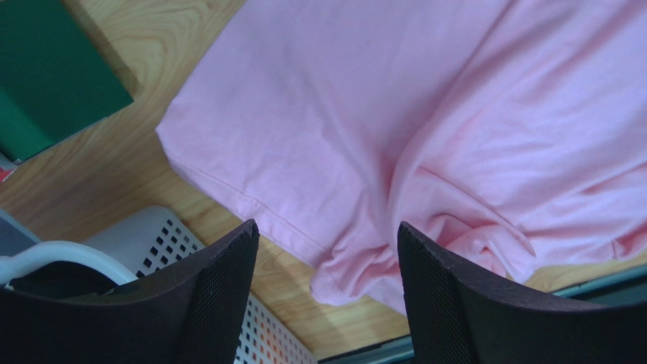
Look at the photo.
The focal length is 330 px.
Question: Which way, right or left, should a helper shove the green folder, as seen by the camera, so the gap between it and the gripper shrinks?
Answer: Right

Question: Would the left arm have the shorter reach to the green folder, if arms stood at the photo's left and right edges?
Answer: Yes

